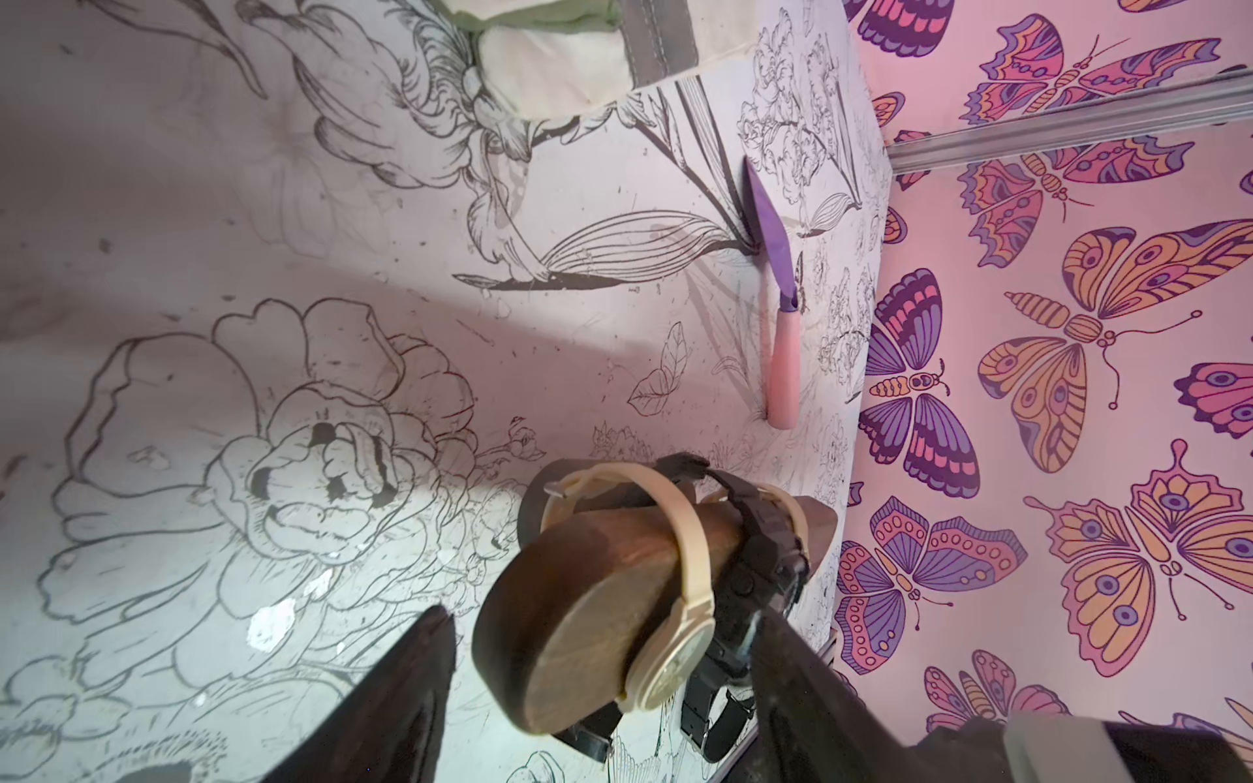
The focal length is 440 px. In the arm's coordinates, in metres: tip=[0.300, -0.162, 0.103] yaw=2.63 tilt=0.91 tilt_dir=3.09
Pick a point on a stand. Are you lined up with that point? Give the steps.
Stand: pixel (556, 652)
Spot straight below the gripper: (591, 623)
Gap right in the picture ≈ -0.009 m
Gap up in the picture ≈ -0.003 m
Picture right, in the arm's axes = (cos(yaw), sin(yaw)) = (cos(2.63), sin(2.63)) = (-0.872, 0.490)
Picture up, in the arm's axes = (-sin(yaw), cos(yaw)) = (-0.490, -0.872)
Move = gap right * picture right + gap up * picture up = -0.009 * (-0.872, 0.490) + (-0.003) * (-0.490, -0.872) = (0.009, -0.002) m
Goal = tip + move = (0.300, -0.162) + (0.009, -0.002) = (0.309, -0.164) m
Distance to move = sqrt(0.009^2 + (-0.002)^2) = 0.009 m
Lined up (within 0.02 m)? 0.009 < 0.02, so yes
